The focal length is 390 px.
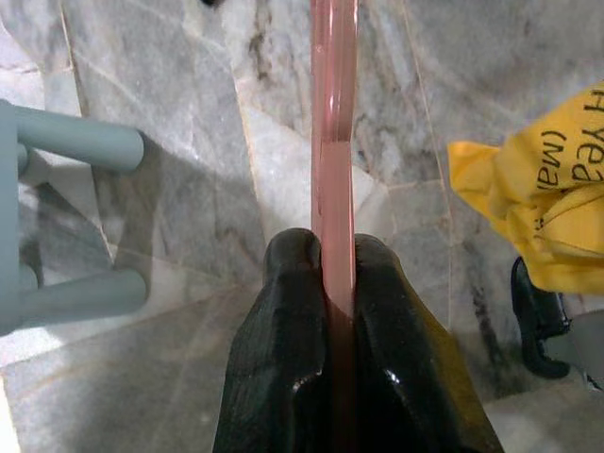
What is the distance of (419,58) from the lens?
661mm

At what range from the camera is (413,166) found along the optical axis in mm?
662

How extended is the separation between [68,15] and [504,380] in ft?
3.560

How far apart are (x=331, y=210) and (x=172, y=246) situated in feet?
2.337

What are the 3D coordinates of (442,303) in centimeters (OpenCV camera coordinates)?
(24.3, 13.4, 65.8)

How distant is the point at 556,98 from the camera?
631 millimetres

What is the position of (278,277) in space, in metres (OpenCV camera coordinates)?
(-0.004, 0.009, 0.070)

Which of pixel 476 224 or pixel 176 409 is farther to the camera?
pixel 176 409

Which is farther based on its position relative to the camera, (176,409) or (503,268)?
(176,409)

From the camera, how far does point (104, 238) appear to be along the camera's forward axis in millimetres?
757

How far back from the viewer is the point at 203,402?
73.0 centimetres

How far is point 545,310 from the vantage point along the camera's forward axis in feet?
1.954

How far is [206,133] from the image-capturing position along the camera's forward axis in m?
0.720

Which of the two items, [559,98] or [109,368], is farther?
[109,368]

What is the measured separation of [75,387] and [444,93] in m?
0.916

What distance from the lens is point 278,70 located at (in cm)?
69.7

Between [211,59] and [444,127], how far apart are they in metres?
0.449
